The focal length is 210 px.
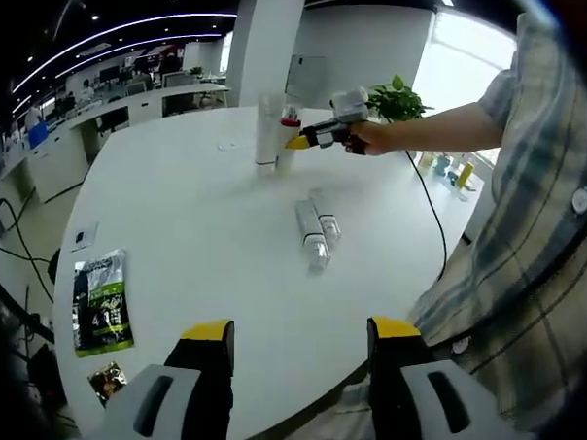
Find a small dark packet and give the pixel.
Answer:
(109, 380)

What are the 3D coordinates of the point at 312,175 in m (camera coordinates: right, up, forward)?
(0.046, 0.108, 0.488)

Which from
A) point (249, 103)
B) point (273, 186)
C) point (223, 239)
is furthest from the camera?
point (249, 103)

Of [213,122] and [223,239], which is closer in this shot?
[223,239]

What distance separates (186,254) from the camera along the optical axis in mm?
260

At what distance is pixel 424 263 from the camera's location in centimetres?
31.9

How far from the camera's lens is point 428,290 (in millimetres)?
267

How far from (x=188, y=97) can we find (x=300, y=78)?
188.5cm

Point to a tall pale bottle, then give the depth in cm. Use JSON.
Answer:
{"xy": [267, 127], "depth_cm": 37.0}

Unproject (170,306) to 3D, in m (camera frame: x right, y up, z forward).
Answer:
(-0.149, -0.102, 0.200)

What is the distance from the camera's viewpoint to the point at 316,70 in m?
2.667

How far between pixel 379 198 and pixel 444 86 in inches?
90.87

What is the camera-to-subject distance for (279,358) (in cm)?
18.1

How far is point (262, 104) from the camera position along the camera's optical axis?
1.113 ft

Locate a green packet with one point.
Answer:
[101, 302]

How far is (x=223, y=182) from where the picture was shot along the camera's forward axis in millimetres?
409

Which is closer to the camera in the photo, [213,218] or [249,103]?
[213,218]

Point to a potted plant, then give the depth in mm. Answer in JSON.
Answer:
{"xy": [397, 103], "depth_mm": 817}

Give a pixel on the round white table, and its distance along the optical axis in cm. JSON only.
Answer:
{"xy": [191, 224], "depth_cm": 30.5}

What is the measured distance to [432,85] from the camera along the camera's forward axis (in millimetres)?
1571

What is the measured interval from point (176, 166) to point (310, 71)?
3.326 metres

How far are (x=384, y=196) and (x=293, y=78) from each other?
3590 mm
